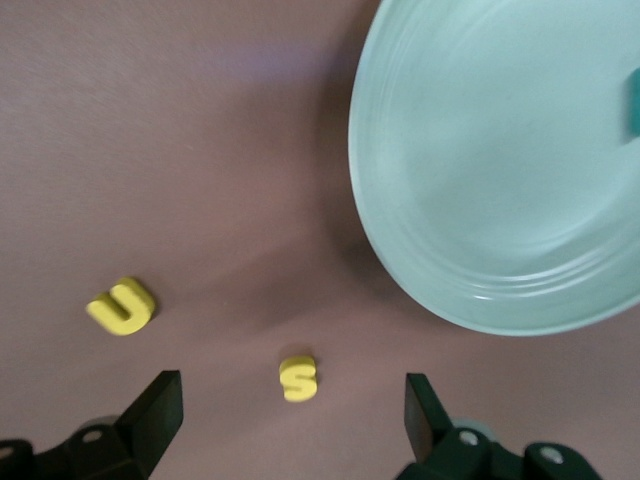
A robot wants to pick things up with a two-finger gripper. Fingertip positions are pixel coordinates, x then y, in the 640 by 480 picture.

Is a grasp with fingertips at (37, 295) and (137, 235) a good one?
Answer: No

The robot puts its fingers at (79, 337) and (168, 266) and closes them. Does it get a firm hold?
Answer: Yes

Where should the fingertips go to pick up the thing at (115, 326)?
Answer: [[90, 329], [162, 281]]

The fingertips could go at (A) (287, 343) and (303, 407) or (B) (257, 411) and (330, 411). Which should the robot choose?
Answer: A

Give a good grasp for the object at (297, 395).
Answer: [[261, 379], [334, 372]]

